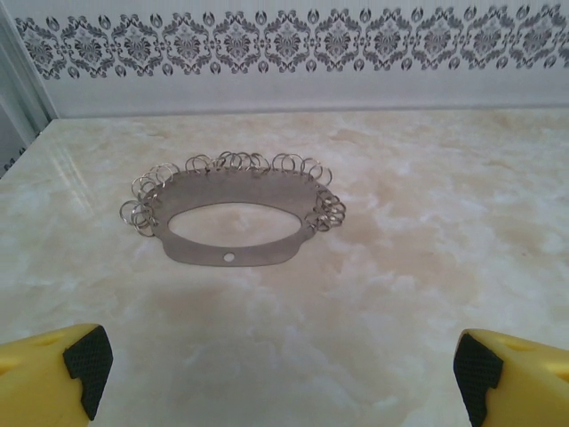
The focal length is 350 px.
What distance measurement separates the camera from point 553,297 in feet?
0.799

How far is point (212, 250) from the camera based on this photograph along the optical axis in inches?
11.06

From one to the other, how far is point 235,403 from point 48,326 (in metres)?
0.141

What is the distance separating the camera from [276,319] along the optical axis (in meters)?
0.237

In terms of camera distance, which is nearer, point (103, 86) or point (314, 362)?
point (314, 362)

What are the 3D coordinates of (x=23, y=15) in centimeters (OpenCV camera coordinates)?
(-28.8, -22.7, 39.2)

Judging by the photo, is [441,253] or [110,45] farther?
[110,45]

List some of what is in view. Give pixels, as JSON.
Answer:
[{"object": "keyring", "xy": [242, 188]}]

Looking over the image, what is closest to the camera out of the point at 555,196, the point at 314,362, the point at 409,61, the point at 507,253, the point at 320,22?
the point at 314,362

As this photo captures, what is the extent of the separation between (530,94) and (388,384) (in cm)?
45.6

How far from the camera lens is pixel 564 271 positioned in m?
0.259

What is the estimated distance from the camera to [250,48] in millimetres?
421

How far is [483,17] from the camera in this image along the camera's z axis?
399 millimetres

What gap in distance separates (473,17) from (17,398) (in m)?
0.506

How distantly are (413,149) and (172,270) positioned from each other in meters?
0.274

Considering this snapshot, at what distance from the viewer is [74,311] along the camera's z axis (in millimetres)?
244

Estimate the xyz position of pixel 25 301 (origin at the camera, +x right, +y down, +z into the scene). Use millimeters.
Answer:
(-184, 61, 251)

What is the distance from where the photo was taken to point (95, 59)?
42.6cm
